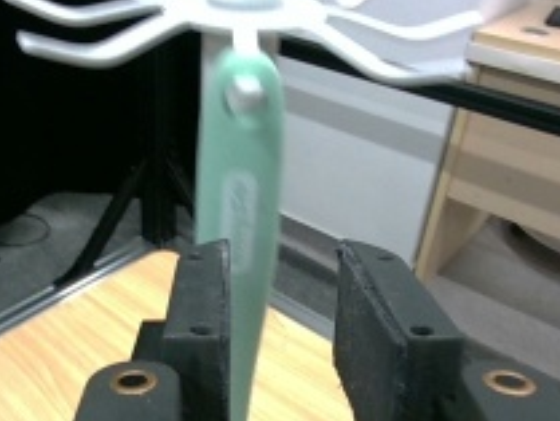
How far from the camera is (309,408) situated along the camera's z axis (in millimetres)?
562

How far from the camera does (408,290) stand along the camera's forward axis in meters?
0.086

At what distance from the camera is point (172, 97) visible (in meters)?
1.562

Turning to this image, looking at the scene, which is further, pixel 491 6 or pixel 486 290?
pixel 486 290

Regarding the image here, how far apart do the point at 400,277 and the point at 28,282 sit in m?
1.741

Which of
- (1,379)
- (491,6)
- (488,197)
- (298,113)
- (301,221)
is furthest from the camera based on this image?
(301,221)

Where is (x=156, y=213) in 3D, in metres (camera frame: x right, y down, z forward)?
(-0.378, 0.009, 1.763)

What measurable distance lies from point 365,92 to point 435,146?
22.8 centimetres

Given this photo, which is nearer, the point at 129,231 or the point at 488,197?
the point at 488,197

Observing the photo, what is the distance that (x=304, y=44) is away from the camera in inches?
49.09

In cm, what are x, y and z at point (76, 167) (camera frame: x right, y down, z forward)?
(-67.0, -14.1, 188.0)

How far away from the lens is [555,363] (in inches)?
62.32

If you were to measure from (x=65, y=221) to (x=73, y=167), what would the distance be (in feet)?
0.589

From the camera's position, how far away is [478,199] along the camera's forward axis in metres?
1.554

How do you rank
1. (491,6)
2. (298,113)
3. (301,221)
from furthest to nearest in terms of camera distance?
1. (301,221)
2. (298,113)
3. (491,6)

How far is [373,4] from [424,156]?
397 millimetres

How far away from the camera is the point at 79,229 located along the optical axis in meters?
1.856

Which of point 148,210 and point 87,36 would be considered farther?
point 148,210

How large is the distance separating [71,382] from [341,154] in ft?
4.078

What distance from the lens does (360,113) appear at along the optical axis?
1.607 metres

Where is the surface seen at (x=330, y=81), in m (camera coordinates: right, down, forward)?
(0.134, -0.345, 1.618)

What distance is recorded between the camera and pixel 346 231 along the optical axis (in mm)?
1793

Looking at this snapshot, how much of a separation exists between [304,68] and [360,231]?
0.500m
